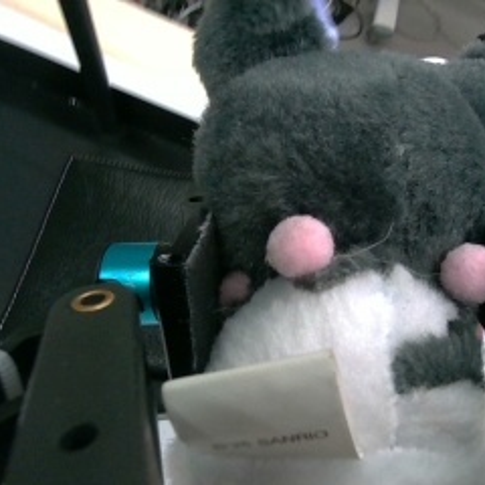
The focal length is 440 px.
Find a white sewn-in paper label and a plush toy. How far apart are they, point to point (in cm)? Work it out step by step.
White sewn-in paper label: pixel (261, 409), depth ≈ 6.7 cm
Plush toy: pixel (350, 138), depth ≈ 8.7 cm
Gap in the image plane ≈ 4.8 cm
Depth gap = 8.7 − 6.7 = 2.0 cm
Distance = √(gap in the image plane² + depth gap²) = √(4.8² + 2.0²) = 5.2 cm
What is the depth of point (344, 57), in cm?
9.9
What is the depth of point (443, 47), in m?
1.456
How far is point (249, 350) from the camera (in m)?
0.085
